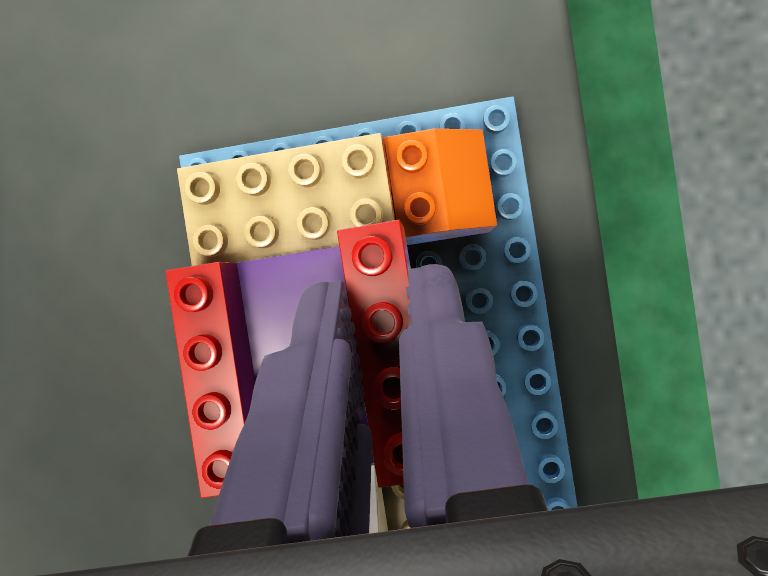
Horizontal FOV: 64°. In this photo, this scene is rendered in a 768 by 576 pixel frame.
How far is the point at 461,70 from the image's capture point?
232 mm

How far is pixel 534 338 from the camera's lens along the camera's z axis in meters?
0.22

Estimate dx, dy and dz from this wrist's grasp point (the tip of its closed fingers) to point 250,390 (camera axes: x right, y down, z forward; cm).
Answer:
(-3.9, 2.1, 2.4)

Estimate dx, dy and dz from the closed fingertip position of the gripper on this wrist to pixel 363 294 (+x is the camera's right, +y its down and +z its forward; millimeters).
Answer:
(-5, -7, -4)

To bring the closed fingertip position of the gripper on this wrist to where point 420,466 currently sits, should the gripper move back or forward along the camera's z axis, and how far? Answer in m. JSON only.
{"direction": "back", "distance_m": 0.066}

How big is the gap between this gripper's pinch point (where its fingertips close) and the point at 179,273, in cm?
6.0

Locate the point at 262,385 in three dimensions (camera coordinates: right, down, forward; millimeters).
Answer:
(-22, 18, 112)

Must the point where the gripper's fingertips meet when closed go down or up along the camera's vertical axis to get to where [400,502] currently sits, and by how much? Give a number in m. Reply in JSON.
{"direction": "down", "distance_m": 0.056}

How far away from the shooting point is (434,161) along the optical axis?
18.8cm

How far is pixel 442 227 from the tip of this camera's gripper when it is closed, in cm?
4.8

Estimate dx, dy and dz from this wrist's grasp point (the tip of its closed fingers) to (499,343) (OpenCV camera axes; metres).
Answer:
(0.041, 0.011, 0.068)

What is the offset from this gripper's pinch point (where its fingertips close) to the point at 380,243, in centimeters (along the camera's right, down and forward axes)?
(-0.1, -1.9, -0.9)

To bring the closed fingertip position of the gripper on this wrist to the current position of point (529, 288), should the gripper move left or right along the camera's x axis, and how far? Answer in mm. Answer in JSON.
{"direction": "right", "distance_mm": 52}

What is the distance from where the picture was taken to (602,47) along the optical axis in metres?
0.96

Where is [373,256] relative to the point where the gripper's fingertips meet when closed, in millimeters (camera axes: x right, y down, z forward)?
(-3, -16, -5)

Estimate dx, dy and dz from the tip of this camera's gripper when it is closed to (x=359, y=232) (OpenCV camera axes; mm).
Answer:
(-6, -22, -4)

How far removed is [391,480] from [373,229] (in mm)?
61

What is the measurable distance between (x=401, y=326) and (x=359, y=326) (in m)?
0.01

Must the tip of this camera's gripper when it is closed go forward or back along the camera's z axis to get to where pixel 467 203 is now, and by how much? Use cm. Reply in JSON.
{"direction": "forward", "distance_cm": 4.0}
